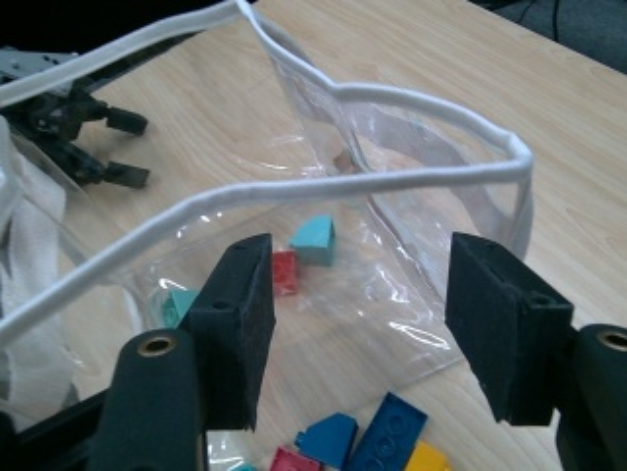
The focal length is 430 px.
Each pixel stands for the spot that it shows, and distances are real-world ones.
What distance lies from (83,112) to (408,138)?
0.37 m

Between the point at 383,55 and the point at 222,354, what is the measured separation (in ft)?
1.64

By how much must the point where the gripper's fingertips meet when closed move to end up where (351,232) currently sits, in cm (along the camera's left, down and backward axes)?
(-2.2, -0.9, -27.0)

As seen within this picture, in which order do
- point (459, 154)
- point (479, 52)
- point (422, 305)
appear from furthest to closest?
point (479, 52)
point (422, 305)
point (459, 154)

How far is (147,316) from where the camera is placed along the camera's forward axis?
369 millimetres

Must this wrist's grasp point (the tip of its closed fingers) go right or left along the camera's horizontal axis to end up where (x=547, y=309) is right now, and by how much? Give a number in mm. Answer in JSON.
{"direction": "right", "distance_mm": 25}

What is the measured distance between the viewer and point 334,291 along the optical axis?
1.166 ft

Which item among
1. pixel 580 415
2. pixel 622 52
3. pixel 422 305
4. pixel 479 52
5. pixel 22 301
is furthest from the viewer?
pixel 622 52

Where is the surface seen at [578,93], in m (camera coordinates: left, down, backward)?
(-0.274, -0.147, -0.428)

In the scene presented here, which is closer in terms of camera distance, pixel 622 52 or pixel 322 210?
pixel 322 210

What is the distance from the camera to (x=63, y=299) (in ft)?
0.50

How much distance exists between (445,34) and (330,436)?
0.46 metres

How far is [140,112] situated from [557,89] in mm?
470

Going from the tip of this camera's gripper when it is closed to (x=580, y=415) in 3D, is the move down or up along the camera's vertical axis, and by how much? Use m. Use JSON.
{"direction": "down", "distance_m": 0.021}

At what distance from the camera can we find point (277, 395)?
12.57 inches

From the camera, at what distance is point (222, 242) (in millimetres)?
398

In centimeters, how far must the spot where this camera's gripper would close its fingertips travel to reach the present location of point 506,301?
4.5

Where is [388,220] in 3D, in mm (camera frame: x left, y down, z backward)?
(-68, -13, -381)

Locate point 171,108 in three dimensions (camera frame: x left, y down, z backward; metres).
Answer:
(0.168, -0.150, -0.509)

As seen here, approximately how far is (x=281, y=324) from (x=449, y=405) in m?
0.14

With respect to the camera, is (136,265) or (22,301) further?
(136,265)

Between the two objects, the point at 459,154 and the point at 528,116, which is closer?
the point at 459,154

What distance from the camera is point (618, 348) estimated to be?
6.2 centimetres

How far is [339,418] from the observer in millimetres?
275

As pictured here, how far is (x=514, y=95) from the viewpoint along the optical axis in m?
0.44

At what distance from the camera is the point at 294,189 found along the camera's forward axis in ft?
0.53

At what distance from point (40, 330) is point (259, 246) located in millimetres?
154
